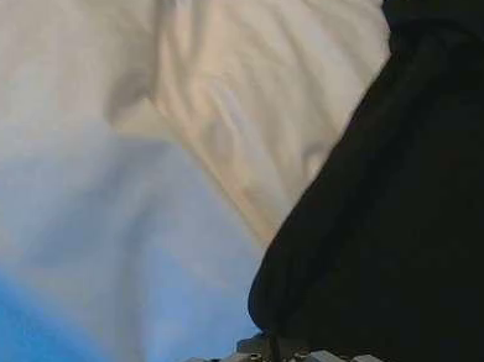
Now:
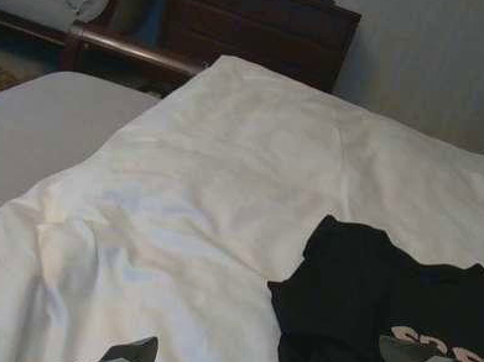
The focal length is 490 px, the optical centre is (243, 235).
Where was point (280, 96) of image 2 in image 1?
out of view
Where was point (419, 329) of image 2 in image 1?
out of view
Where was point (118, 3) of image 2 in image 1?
out of view
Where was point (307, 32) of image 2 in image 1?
out of view
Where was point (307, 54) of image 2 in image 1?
out of view
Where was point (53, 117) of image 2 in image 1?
out of view
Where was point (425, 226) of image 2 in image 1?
out of view
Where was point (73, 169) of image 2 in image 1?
out of view
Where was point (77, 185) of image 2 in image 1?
out of view
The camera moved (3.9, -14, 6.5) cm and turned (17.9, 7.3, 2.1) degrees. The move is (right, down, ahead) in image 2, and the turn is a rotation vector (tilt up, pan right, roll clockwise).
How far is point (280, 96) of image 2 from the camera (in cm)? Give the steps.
Same point in image 1: out of view, so can't triangulate
Depth ≈ 136.8 cm
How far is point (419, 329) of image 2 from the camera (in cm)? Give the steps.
Same point in image 1: out of view, so can't triangulate
Depth ≈ 56.6 cm
